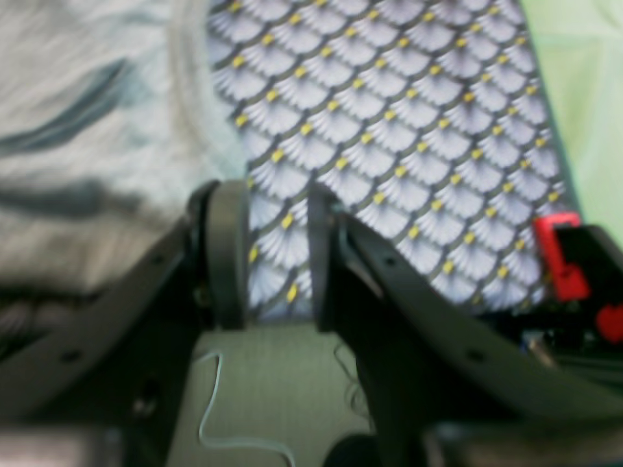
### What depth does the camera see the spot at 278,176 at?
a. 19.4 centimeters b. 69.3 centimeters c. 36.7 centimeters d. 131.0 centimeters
a. 19.4 centimeters

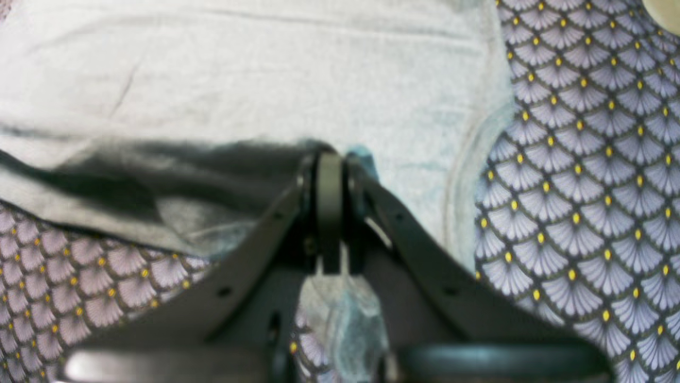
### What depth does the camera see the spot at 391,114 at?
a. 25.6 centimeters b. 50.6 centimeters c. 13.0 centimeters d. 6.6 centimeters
a. 25.6 centimeters

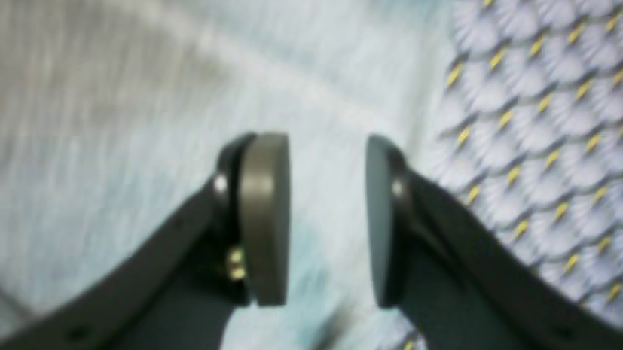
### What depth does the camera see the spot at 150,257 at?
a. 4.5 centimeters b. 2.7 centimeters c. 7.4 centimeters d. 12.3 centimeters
c. 7.4 centimeters

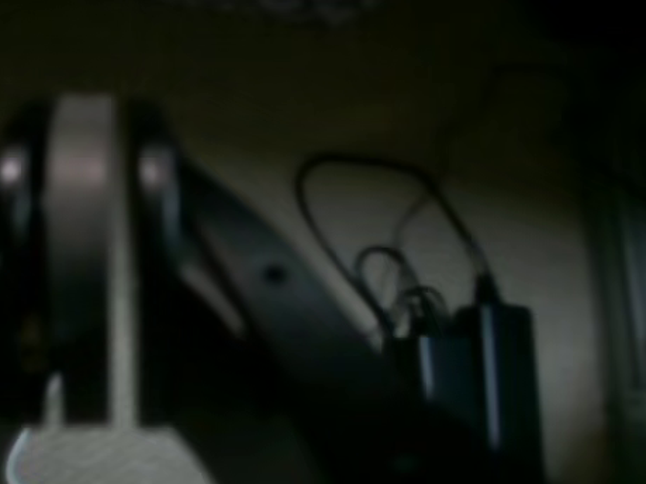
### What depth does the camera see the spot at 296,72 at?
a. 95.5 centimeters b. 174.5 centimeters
a. 95.5 centimeters

